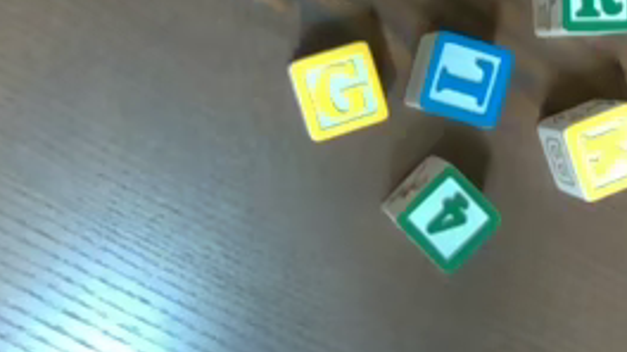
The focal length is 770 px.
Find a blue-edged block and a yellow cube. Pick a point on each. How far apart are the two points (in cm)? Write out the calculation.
Blue-edged block: pixel (459, 77), depth ≈ 28.6 cm
Yellow cube: pixel (338, 89), depth ≈ 28.2 cm
Difference across the image ≈ 4.5 cm
Depth difference = 28.6 - 28.2 = 0.4 cm
Straight-line distance = √(difference across the image² + depth difference²) = √(4.5² + 0.4²) = 4.5 cm
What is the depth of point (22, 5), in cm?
30.0
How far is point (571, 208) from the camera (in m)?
0.322
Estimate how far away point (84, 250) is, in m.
0.302
